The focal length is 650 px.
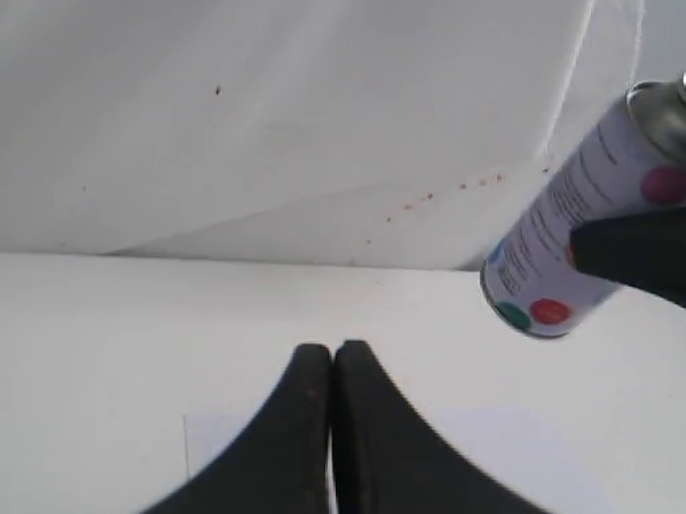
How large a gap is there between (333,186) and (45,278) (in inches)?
12.07

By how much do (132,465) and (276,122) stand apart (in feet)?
1.156

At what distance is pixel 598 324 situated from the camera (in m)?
0.783

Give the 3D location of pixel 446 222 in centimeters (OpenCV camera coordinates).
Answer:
(12.4, -4.2, 78.6)

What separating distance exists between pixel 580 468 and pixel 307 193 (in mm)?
374

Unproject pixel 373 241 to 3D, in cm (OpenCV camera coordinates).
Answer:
(3.6, -1.9, 77.4)

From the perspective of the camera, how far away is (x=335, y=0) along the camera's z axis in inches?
23.26

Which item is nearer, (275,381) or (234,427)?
(234,427)

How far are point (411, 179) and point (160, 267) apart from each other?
0.292 m

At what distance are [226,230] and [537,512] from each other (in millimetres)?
669

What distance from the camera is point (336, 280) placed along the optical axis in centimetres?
74.2

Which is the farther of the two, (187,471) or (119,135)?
(119,135)

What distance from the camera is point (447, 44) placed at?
642 mm

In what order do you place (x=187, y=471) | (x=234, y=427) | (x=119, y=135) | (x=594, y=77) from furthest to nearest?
(x=594, y=77) > (x=119, y=135) > (x=234, y=427) > (x=187, y=471)

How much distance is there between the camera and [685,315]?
0.857 meters

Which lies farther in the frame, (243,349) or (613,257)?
(243,349)

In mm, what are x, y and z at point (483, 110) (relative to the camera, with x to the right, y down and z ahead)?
(150, -157, 699)

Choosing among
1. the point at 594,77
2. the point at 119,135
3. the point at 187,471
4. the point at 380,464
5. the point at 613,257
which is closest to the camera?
the point at 380,464

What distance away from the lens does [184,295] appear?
0.651 metres

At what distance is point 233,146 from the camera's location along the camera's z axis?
0.655 m

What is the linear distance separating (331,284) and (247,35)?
28.4 cm

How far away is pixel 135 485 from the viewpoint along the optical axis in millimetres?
436

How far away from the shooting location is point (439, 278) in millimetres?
805
